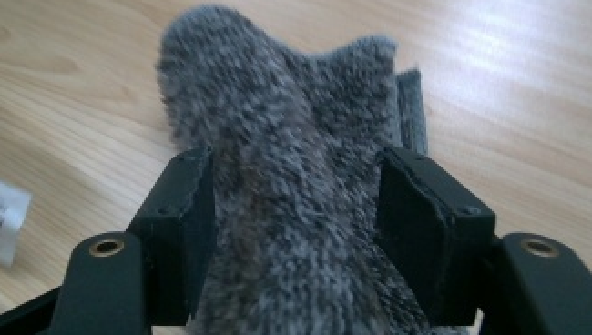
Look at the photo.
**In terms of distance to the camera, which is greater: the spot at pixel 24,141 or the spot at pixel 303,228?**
the spot at pixel 24,141

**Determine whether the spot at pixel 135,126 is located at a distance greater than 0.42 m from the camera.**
no

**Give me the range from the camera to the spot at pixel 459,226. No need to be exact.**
about 0.07 m

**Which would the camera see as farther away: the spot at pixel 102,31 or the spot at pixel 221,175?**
the spot at pixel 102,31

